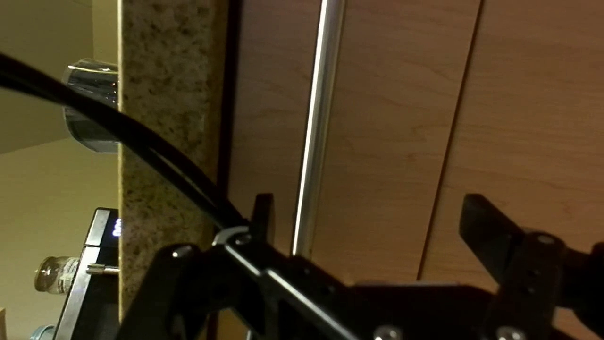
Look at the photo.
Input: Tell me: the spot at pixel 446,186 or the counter located at 170,71, which is nearer the camera?
Output: The counter located at 170,71.
Input: how far away is the counter located at 170,71 from the long metal handle located at 316,137
Round it. Spell it out.
Output: Seven centimetres.
Input: What's the depth to the long metal handle located at 316,137? Round it. Spell it out.
Output: Sixteen centimetres.
Input: Between the spot at pixel 121,78 and the spot at pixel 12,159, which is nearer the lens?
Output: The spot at pixel 121,78.
Input: Can you see whether the spot at pixel 590,220 or the spot at pixel 416,291 is farther from the camera?
Output: The spot at pixel 590,220.
Input: How far from the camera would you say the spot at pixel 42,27 is? Round it. Spell it out.
Output: Three hundred thirty centimetres.
